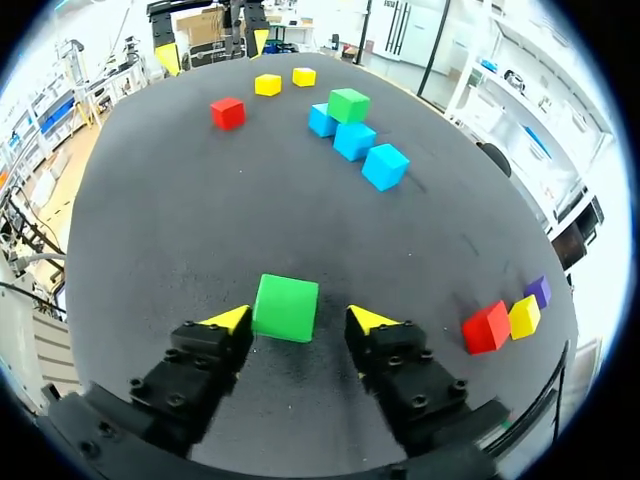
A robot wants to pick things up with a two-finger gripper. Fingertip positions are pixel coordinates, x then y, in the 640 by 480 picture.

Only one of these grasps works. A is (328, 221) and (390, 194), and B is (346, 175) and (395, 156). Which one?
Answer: B

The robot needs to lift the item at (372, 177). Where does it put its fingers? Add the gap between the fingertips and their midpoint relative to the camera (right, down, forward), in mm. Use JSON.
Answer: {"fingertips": [[351, 164], [411, 186]], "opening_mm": 62, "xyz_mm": [71, -55, 185]}

